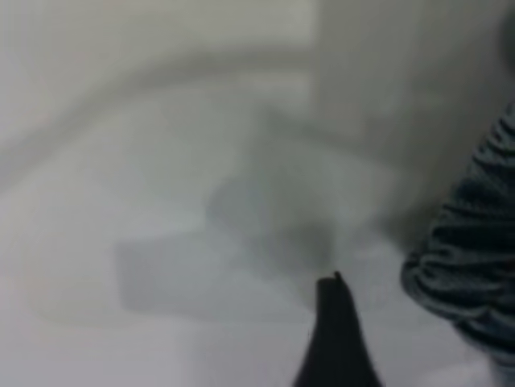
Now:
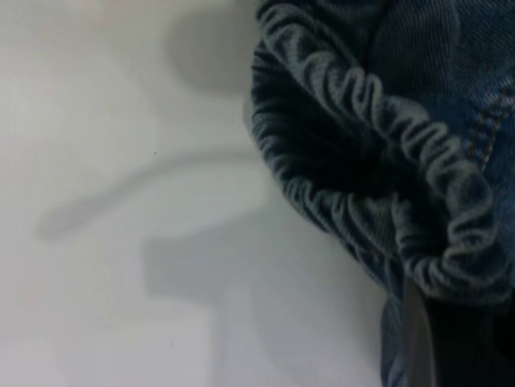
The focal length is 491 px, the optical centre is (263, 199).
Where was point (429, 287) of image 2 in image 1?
on the gripper
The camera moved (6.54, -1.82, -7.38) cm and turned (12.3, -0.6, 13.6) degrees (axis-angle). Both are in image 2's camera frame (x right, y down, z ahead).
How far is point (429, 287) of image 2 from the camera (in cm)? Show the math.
In image 1: it moves with the camera, so can't triangulate
Estimated depth ≈ 11.5 cm
